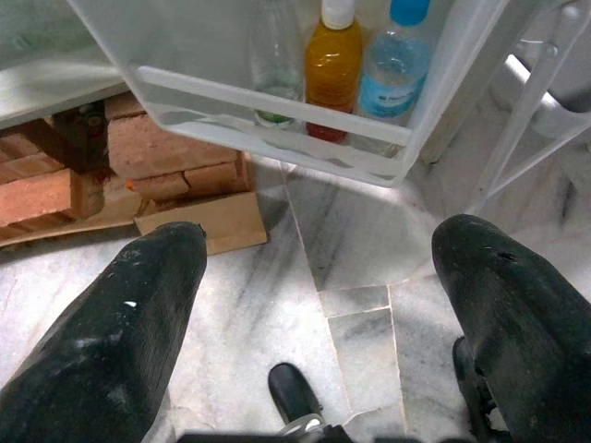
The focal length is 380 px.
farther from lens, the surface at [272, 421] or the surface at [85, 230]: the surface at [85, 230]
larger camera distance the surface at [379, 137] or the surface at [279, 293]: the surface at [279, 293]
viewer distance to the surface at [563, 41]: 326 millimeters
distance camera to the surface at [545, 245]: 721 millimeters
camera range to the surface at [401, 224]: 737 millimeters
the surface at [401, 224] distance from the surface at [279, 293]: 271 millimeters
